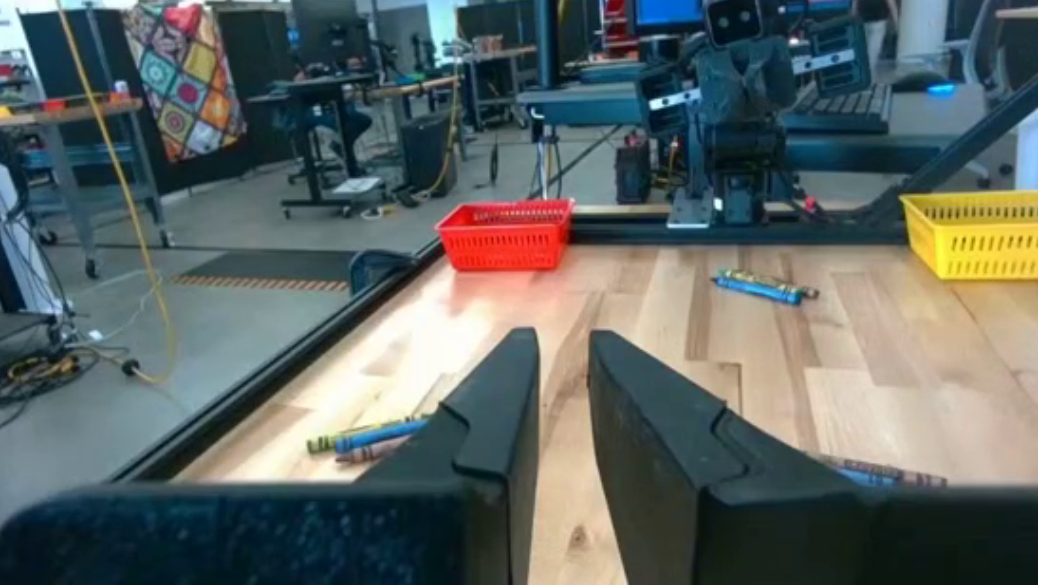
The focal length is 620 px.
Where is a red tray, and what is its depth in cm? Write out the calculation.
Pixel: (500, 236)
Endpoints: (441, 237), (568, 234)
Apparent size = sqrt((568 - 441)**2 + (237 - 234)**2) = 127 px
Physical size ~ 14.7 cm
Depth = focal length * physical size / apparent size = 620 * 14.7 / 127 = 71.8 cm
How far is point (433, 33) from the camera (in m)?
5.675
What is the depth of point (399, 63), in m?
5.391
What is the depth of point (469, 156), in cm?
553.8
